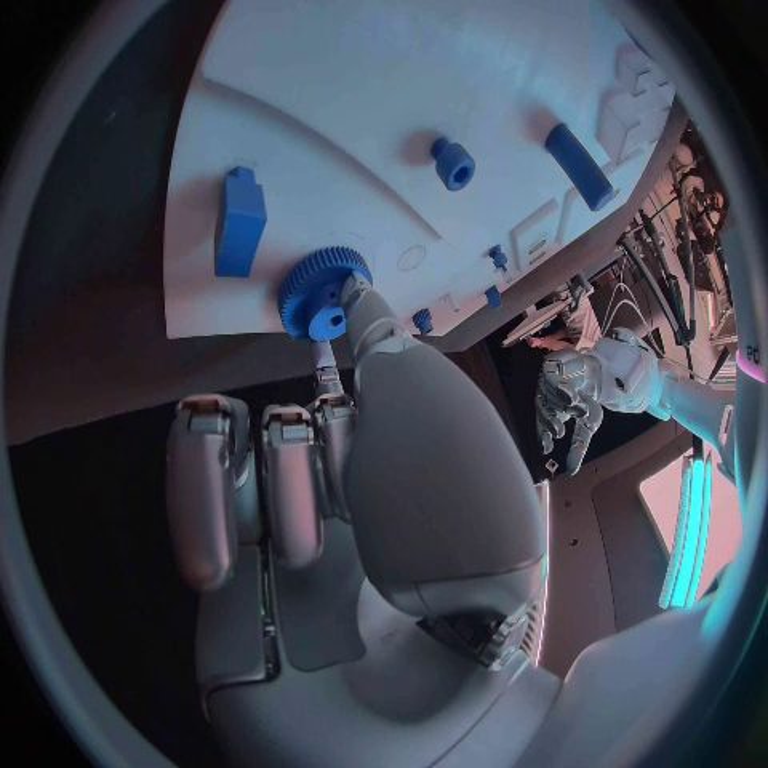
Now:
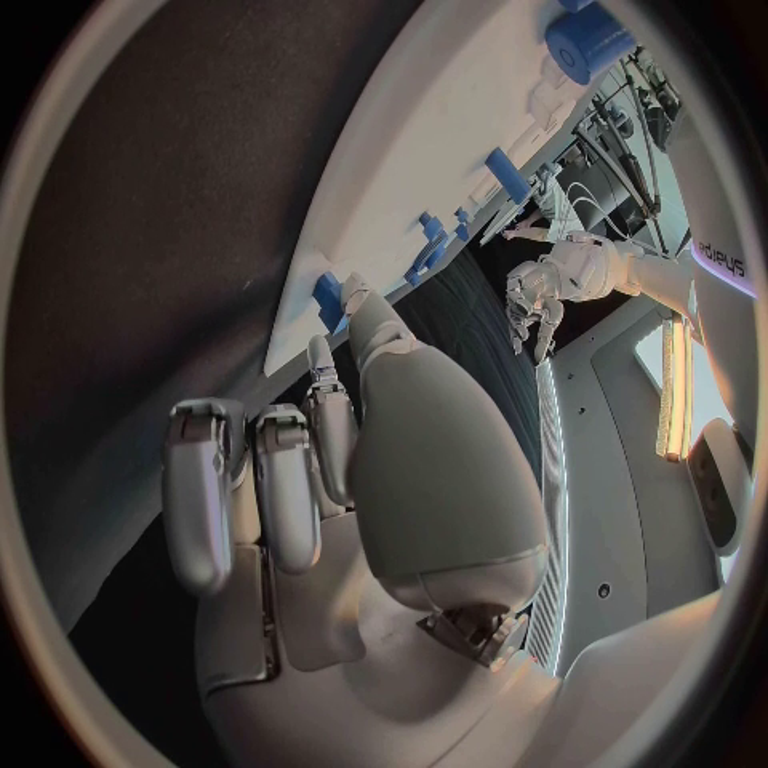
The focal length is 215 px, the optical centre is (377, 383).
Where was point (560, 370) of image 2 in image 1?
[558, 496]
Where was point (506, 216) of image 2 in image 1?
[532, 325]
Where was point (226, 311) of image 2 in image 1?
moved
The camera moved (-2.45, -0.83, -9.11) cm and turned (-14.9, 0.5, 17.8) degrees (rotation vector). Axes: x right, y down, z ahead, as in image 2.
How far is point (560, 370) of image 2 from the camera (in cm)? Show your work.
In image 1: (558, 496)
Lens distortion: too large to triangulate
Depth ≈ 217.1 cm
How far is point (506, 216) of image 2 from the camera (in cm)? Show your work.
In image 1: (532, 325)
Lens distortion: too large to triangulate
Depth ≈ 122.1 cm
